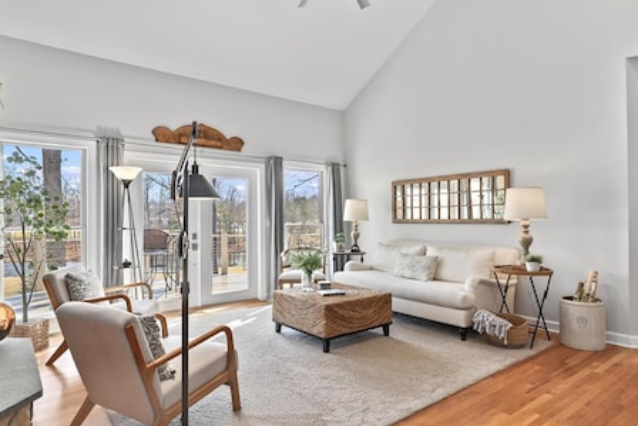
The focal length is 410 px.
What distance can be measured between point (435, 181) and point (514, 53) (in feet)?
5.90

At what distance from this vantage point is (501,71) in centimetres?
484

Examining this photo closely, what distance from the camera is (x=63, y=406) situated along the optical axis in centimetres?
273

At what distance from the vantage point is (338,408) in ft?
8.69

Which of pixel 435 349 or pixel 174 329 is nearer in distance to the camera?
pixel 435 349

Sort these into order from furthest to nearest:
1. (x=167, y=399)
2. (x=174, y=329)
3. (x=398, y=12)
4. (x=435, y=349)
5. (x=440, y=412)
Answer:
(x=398, y=12) → (x=174, y=329) → (x=435, y=349) → (x=440, y=412) → (x=167, y=399)

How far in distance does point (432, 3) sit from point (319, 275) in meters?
3.92

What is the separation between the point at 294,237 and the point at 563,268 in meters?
3.75

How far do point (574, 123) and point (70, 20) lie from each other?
5.30 m

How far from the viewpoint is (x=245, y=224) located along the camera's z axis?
6.10 metres

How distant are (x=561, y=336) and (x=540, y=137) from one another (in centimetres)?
213

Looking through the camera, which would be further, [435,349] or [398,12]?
[398,12]

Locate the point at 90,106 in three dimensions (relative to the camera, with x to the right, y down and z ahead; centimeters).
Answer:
(-261, -122, 465)

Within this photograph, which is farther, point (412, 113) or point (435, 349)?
point (412, 113)

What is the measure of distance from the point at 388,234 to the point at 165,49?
13.1 feet

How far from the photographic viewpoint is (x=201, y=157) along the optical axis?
18.1ft

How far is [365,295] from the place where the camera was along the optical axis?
399 cm

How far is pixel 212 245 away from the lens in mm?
5747

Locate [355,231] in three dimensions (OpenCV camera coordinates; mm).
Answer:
(568, 290, 6354)

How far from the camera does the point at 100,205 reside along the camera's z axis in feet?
15.3

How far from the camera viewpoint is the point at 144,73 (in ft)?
16.6

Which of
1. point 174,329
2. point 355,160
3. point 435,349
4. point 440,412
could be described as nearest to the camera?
point 440,412

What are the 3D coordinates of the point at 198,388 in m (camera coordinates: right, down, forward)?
(-0.68, 1.00, 2.30)
